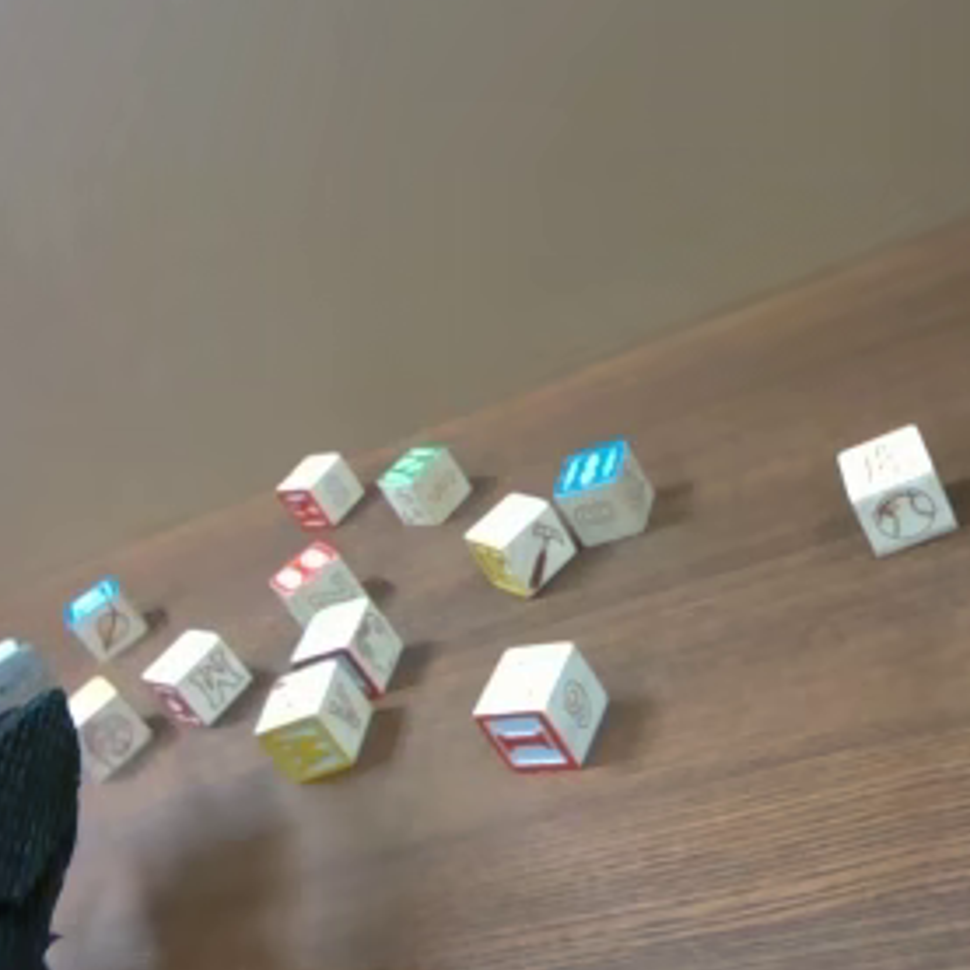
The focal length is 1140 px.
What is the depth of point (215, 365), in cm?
69.5
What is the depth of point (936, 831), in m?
0.294
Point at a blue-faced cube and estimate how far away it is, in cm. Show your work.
Position in the image: (604, 492)
Edges: (583, 453), (626, 538)
Span in the image = √((626 − 583)² + (538 − 453)²) = 95 px
Real span ≈ 4.0 cm
Depth = focal length × real span ÷ span in the image = 1140 × 4.0 ÷ 95 = 48.0 cm
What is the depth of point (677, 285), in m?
0.640
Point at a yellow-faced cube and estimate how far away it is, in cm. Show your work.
Position in the image: (313, 719)
Edges: (259, 740), (369, 703)
Span in the image = √((369 − 259)² + (740 − 703)²) = 116 px
Real span ≈ 4.2 cm
Depth = focal length × real span ÷ span in the image = 1140 × 4.2 ÷ 116 = 41.3 cm
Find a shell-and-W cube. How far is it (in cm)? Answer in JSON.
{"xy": [421, 485], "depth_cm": 56.9}
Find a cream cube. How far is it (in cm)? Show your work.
Position in the image: (541, 712)
Edges: (513, 770), (574, 648)
Span in the image = √((574 − 513)² + (770 − 648)²) = 136 px
Real span ≈ 4.7 cm
Depth = focal length × real span ÷ span in the image = 1140 × 4.7 ÷ 136 = 39.4 cm
